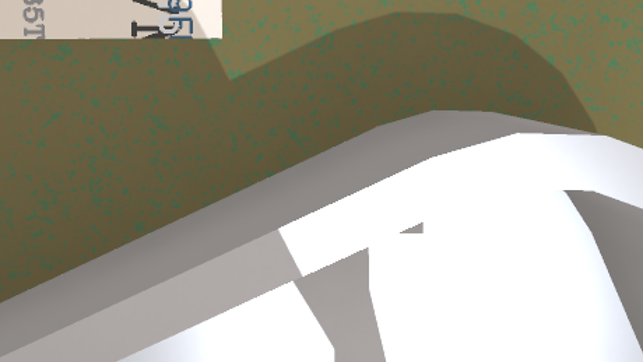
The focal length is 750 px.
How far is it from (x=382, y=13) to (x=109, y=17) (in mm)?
54

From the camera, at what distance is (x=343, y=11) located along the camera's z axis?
147 mm

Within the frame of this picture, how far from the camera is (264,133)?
0.149m

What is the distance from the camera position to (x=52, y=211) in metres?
0.149

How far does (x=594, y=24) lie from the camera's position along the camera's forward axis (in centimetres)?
15.0

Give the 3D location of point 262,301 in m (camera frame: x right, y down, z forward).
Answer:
(-0.012, 0.024, 0.151)

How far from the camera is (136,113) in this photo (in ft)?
0.483

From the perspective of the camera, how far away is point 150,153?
149 millimetres

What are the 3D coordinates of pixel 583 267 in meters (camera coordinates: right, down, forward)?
(0.053, 0.017, 0.154)

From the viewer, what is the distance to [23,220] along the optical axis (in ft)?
0.489

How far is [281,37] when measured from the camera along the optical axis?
147 millimetres

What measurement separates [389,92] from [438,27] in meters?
0.016

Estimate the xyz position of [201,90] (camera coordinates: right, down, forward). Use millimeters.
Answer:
(-24, -18, 147)

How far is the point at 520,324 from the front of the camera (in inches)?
6.10
